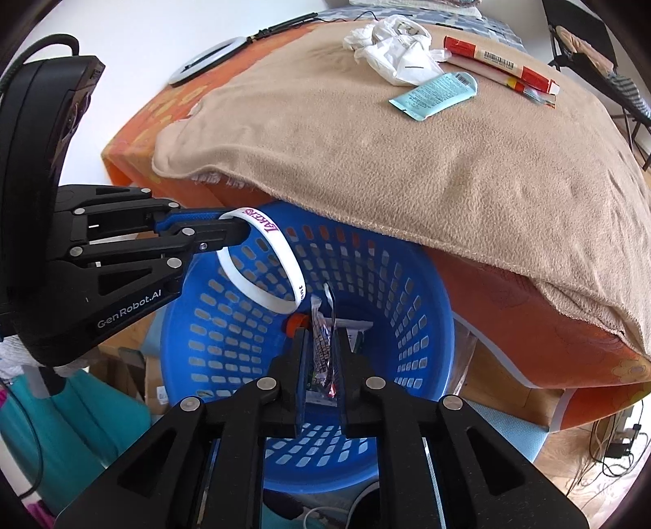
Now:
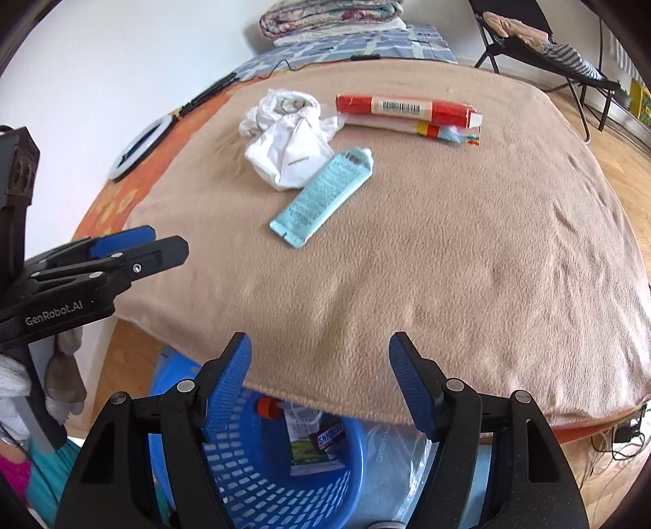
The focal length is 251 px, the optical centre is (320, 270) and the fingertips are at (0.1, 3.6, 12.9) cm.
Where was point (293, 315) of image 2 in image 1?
[418, 164]
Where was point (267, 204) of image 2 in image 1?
[381, 90]
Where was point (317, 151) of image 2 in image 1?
[429, 66]
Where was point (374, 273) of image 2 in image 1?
[487, 153]
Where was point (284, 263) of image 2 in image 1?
[404, 128]
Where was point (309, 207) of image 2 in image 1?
[427, 97]
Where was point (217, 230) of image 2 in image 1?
[325, 101]
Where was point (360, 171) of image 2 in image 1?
[468, 89]
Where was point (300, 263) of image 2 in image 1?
[420, 132]
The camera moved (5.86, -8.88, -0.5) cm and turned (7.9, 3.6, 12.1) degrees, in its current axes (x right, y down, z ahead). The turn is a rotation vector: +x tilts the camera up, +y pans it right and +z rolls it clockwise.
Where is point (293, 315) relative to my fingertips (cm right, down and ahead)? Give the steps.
Match in image 1: (418, 164)
Lens distortion: too large to triangulate
Depth by eye ~ 16.1 cm
Right of the camera = (x - centre x) * depth / focal length = (293 - 320) * 16.1 / 251 = -1.7 cm
Down from the camera = (y - centre y) * depth / focal length = (315 - 270) * 16.1 / 251 = 2.9 cm
Offset = (right, down, depth) - fingertips = (-1.7, 2.9, 16.1) - (0.1, 3.6, 12.9) = (-1.8, -0.7, 3.2) cm
Is that point where the fingertips would close? no
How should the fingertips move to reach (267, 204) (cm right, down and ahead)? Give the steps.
Match in image 1: (381, 90)
Lens distortion: too large to triangulate
Depth by eye ~ 21.4 cm
Right of the camera ~ -4.7 cm
Down from the camera ~ -5.9 cm
Offset = (right, down, depth) - fingertips = (-4.7, -5.9, 21.4) - (0.1, 3.6, 12.9) = (-4.8, -9.5, 8.5) cm
Is that point where the fingertips would close? no
